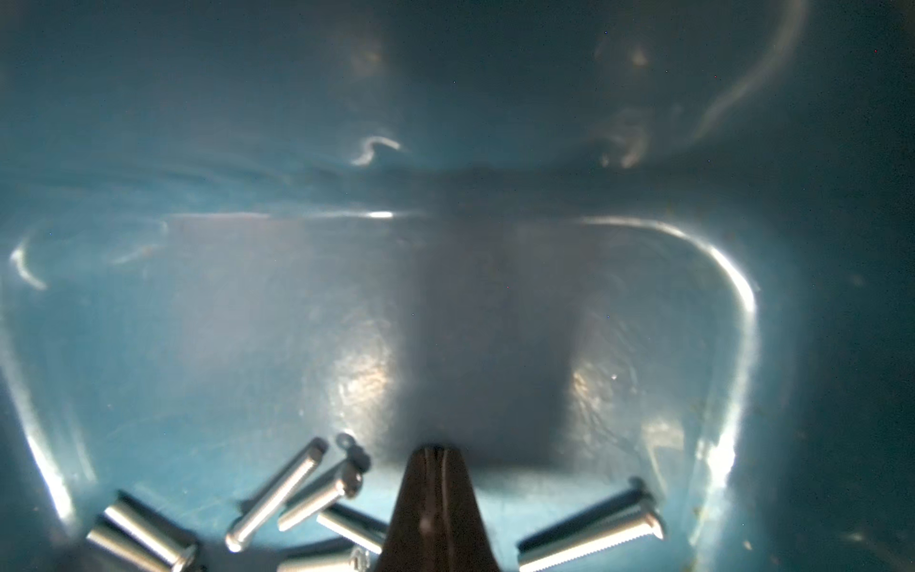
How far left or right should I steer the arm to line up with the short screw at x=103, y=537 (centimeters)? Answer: left 12.6cm
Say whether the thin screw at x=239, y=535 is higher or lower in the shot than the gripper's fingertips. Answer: lower
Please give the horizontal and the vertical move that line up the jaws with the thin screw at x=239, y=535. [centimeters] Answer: left 7.0cm, then down 3.2cm
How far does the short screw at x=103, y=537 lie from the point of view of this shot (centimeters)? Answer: 11.7cm
